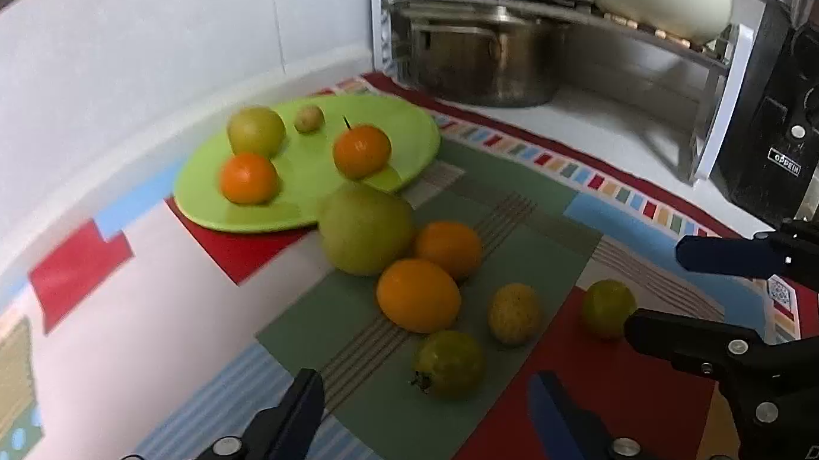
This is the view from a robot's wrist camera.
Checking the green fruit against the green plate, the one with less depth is the green fruit.
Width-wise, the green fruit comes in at 2.9 cm.
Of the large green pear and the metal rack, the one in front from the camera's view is the large green pear.
